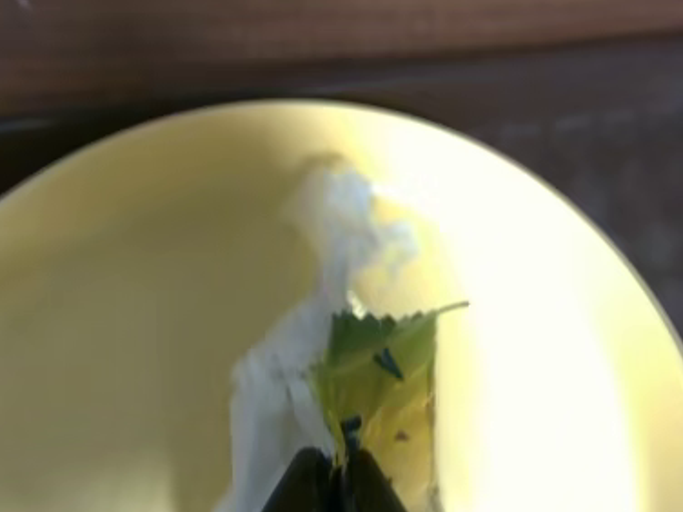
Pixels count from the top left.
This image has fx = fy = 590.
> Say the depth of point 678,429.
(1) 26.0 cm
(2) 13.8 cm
(2) 13.8 cm
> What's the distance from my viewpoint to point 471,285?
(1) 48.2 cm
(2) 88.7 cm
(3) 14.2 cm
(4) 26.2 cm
(3) 14.2 cm
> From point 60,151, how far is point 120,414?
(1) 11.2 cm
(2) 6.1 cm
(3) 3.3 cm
(2) 6.1 cm
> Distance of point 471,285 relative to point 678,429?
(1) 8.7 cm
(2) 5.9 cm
(2) 5.9 cm
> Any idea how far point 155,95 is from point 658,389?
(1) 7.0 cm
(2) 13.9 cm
(2) 13.9 cm
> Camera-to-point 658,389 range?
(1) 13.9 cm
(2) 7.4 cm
(1) 13.9 cm
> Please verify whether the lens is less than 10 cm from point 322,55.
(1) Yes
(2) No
(2) No
